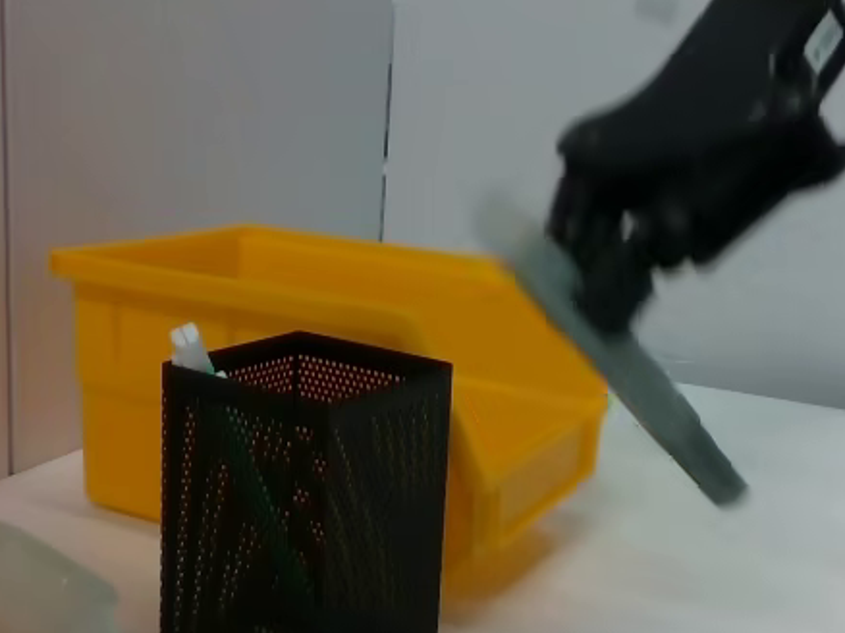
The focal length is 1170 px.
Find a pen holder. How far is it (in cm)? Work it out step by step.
Location: (303, 531)
Edges: (161, 525), (442, 538)
Apparent span = sqrt((442 - 161)**2 + (538 - 525)**2) = 281 px
Real span ~ 9.6 cm
Distance from the camera = focal length * real span / apparent span = 1170 * 9.6 / 281 = 40.0 cm
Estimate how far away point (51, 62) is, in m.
0.56
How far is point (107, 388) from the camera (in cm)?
51.7
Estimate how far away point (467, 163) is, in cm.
88.2
